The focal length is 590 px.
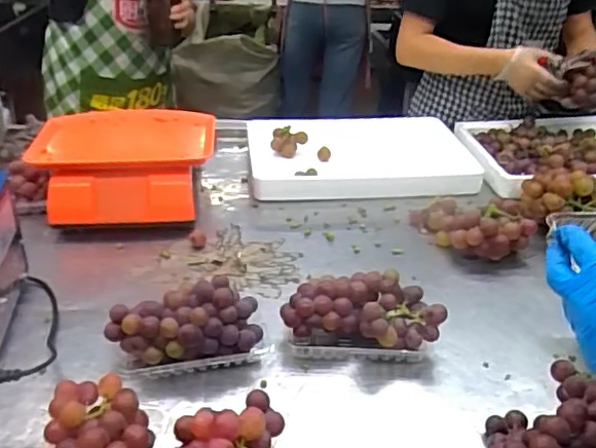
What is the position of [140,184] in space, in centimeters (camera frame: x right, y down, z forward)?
(-27.2, -6.8, 102.6)

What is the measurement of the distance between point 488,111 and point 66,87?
119.9 cm

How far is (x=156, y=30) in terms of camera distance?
177.2cm

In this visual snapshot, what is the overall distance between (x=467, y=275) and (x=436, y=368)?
233 millimetres

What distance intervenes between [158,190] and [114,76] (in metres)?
0.848

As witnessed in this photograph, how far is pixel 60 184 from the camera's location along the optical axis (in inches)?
40.29

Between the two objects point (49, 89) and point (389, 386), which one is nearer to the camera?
point (389, 386)

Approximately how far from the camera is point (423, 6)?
1281 millimetres

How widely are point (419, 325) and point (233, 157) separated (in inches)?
30.63

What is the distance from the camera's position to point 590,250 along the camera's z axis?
0.456 m

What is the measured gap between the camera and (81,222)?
3.422 feet

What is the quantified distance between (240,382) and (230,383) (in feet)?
0.041

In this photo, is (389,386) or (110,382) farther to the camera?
(389,386)

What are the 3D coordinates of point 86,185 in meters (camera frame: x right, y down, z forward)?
(-0.365, -0.067, 1.028)

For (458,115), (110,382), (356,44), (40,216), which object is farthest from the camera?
(356,44)

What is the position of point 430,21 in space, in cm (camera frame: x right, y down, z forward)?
(28.3, -43.4, 127.3)

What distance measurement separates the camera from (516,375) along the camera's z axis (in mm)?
727

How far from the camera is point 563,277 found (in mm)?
473

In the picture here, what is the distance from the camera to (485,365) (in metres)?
0.740

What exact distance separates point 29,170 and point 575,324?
101.4 cm

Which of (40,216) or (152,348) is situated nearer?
(152,348)

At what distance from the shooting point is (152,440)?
0.625 meters

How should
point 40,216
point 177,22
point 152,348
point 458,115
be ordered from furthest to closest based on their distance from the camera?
point 177,22 → point 458,115 → point 40,216 → point 152,348
